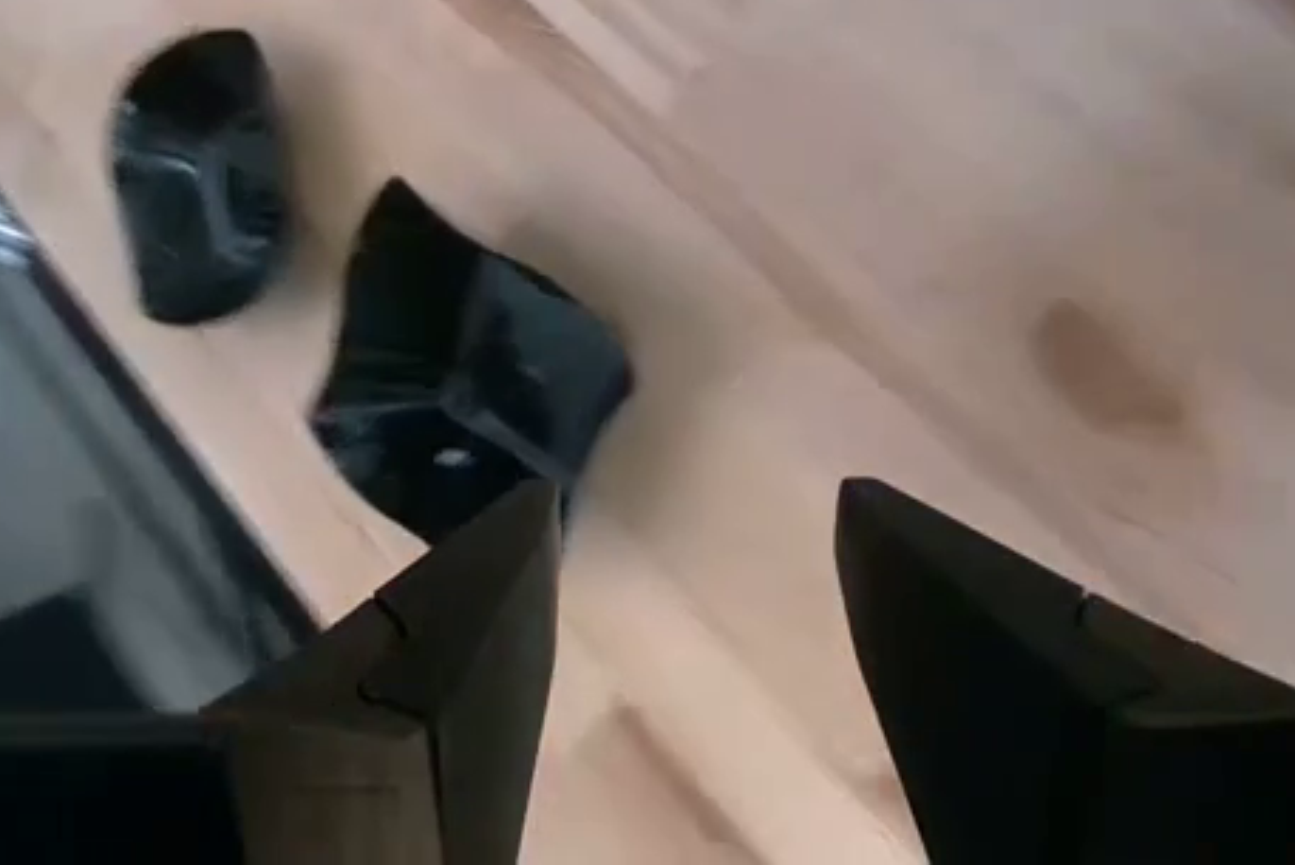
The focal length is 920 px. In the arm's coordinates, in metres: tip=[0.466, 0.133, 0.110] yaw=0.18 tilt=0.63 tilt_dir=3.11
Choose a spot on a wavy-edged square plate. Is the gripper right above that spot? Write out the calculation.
Wavy-edged square plate: pixel (457, 375)
Where the gripper would land: (973, 349)
Error right in the picture ~ -0.113 m
Error up in the picture ~ -0.014 m
Picture right, in the arm's axes = (cos(yaw), sin(yaw)) = (cos(0.18), sin(0.18)) = (0.984, 0.179)
Picture up, in the arm's axes = (-sin(yaw), cos(yaw)) = (-0.179, 0.984)
Move = error right * picture right + error up * picture up = -0.113 * (0.984, 0.179) + (-0.014) * (-0.179, 0.984) = (-0.109, -0.034) m
Goal = tip + move = (0.466, 0.133) + (-0.109, -0.034) = (0.357, 0.099) m
Length of the move = sqrt((-0.109)**2 + (-0.034)**2) = 0.114 m
Lined up (within 0.02 m)? 0.114 >= 0.02, so no
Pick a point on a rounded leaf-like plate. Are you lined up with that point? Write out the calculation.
Rounded leaf-like plate: pixel (208, 174)
Where the gripper would land: (973, 349)
Error right in the picture ~ -0.231 m
Error up in the picture ~ 0.033 m
Picture right, in the arm's axes = (cos(yaw), sin(yaw)) = (cos(0.18), sin(0.18)) = (0.984, 0.179)
Picture up, in the arm's axes = (-sin(yaw), cos(yaw)) = (-0.179, 0.984)
Move = error right * picture right + error up * picture up = -0.231 * (0.984, 0.179) + 0.033 * (-0.179, 0.984) = (-0.233, -0.009) m
Goal = tip + move = (0.466, 0.133) + (-0.233, -0.009) = (0.233, 0.124) m
Length of the move = sqrt((-0.233)**2 + (-0.009)**2) = 0.233 m
Lined up (within 0.02 m)? 0.233 >= 0.02, so no
